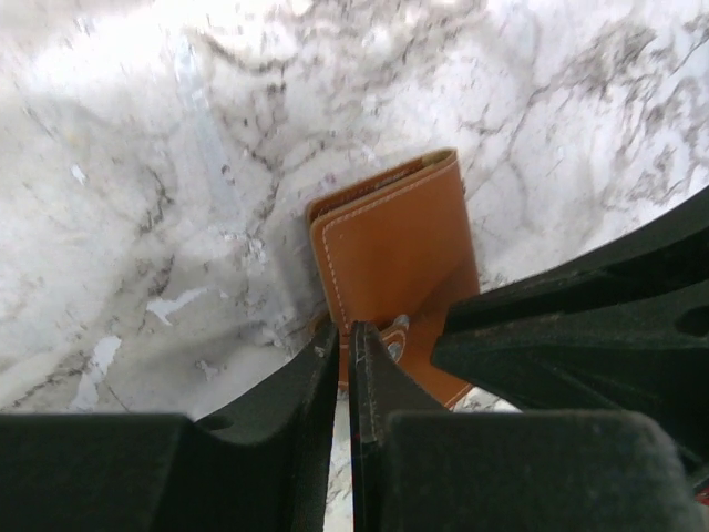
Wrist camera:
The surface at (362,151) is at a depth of 18 cm.
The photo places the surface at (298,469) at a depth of 6 cm.
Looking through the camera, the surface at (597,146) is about 28 cm away.
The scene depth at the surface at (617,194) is 30 cm.
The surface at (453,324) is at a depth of 17 cm.
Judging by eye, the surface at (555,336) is 13 cm from the camera.
